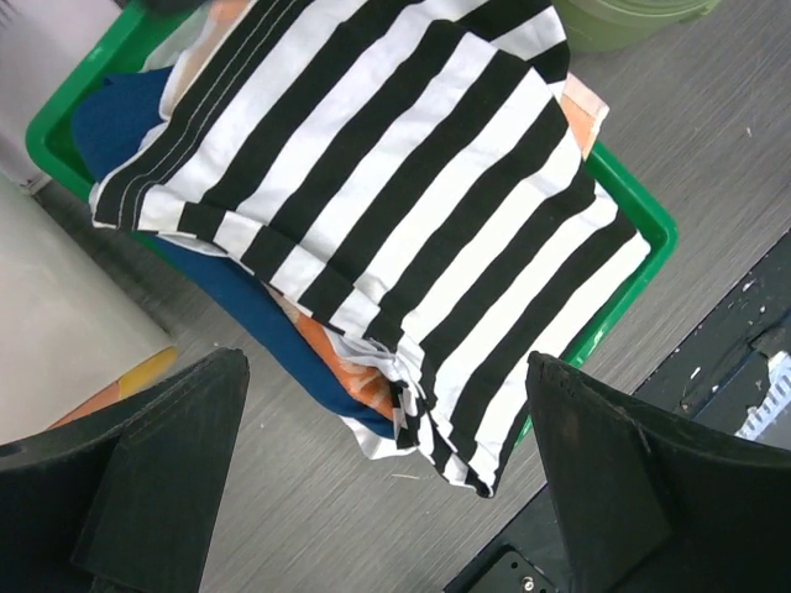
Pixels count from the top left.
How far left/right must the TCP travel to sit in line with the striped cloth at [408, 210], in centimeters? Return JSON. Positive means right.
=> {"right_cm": 1.1}
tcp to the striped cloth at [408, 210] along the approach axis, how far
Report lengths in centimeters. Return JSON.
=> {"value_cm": 12.7}
